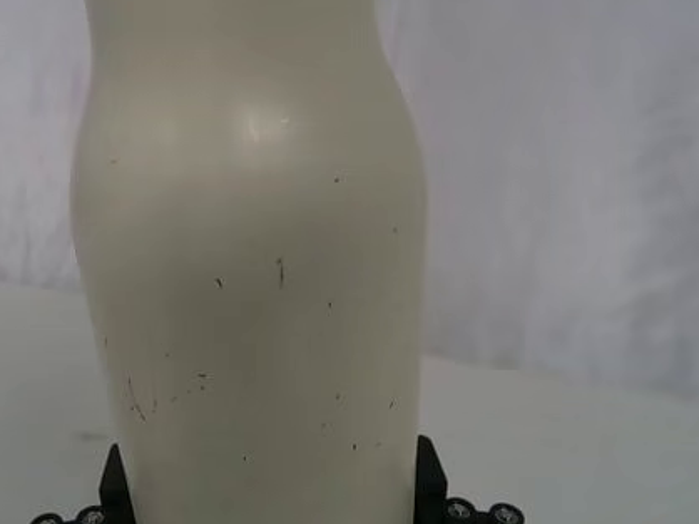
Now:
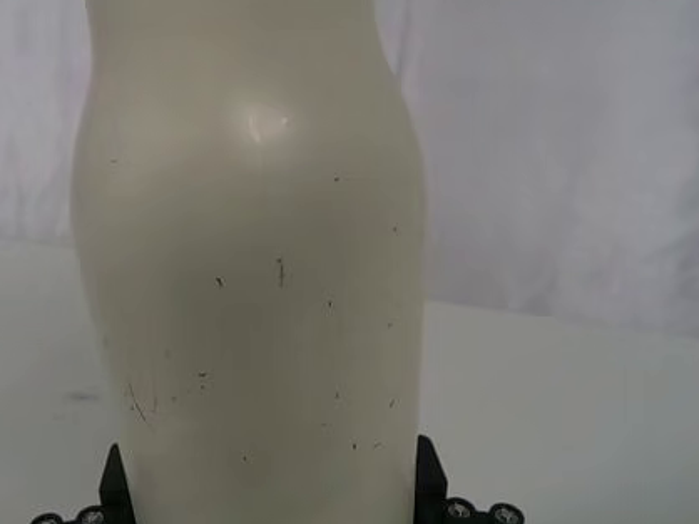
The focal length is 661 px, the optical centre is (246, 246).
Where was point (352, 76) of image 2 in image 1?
moved
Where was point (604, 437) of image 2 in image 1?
[554, 485]
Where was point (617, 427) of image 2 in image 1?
[567, 476]
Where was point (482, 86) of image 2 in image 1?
[454, 159]
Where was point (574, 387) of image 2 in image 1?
[531, 438]
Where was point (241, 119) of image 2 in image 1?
moved
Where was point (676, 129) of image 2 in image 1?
[627, 204]
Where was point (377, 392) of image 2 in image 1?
moved
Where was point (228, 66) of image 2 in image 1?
moved
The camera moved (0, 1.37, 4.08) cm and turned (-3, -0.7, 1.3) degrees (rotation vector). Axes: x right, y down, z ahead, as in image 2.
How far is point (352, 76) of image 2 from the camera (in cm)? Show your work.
Same point in image 1: it moved, so can't triangulate
Depth ~ 10.7 cm
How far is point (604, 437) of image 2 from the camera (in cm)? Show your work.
Same point in image 1: (554, 485)
Lens distortion: small
Without the rotation = (554, 485) rotated by (3, 0.7, -1.3) degrees = (563, 441)
Disparity in x = 563 - 604 = -41 px
Pixels from centre = 563 - 246 = 317 px
Depth = (focal length * move right - pixels from centre * move ahead) / disparity = (661 * 0 - 317 * 4.08) / (-41) = (0 - 1293.36) / (-41) = -1293.36 / (-41) = 31.5 cm
